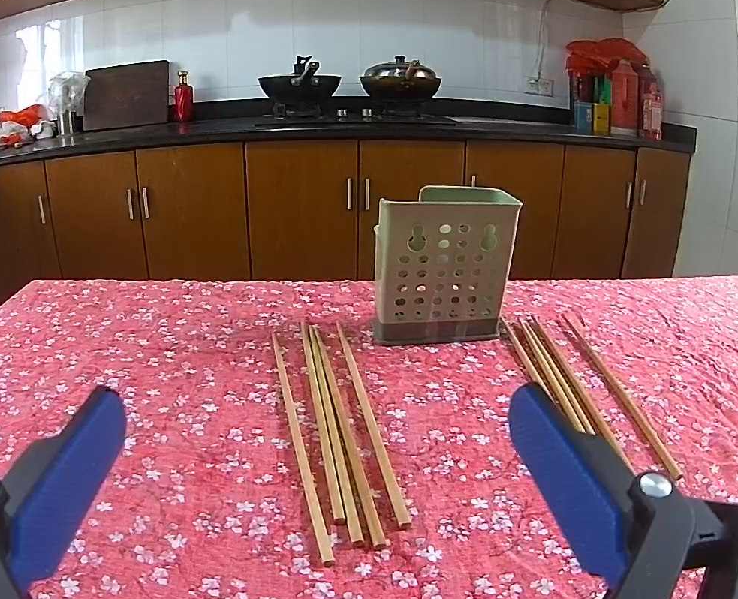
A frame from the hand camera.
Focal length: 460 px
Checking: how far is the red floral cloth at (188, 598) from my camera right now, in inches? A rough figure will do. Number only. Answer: 7
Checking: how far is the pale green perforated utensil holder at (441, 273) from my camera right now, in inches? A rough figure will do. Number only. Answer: 16
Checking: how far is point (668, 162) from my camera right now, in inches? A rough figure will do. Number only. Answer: 62
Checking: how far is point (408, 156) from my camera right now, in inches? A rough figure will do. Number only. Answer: 56
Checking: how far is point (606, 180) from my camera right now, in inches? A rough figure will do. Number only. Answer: 62
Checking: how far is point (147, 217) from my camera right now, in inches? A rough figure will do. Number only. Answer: 54
